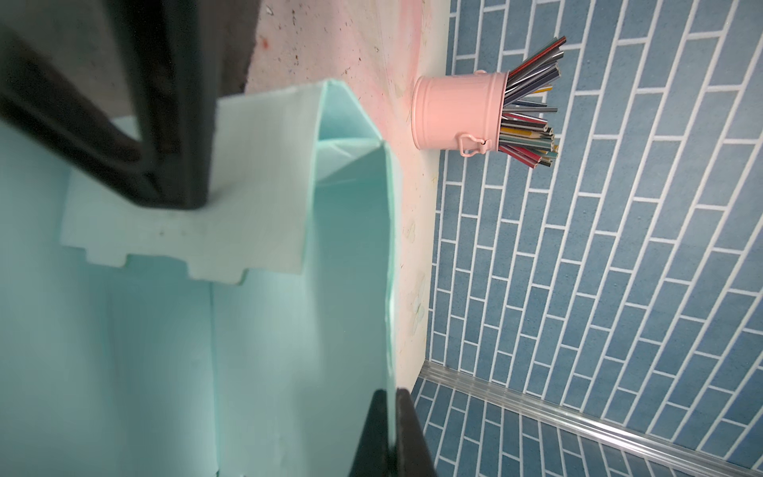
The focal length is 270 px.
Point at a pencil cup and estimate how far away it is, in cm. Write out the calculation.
Location: (457, 106)
Endpoints: (412, 104), (500, 117)
Apparent size = √((500 − 412)² + (117 − 104)²) = 89 px
True size ≈ 11.6 cm
Distance from the camera = focal length × true size / apparent size = 270 × 11.6 / 89 = 35.2 cm
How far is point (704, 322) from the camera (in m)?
0.495
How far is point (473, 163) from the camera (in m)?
0.564
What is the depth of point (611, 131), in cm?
45.9
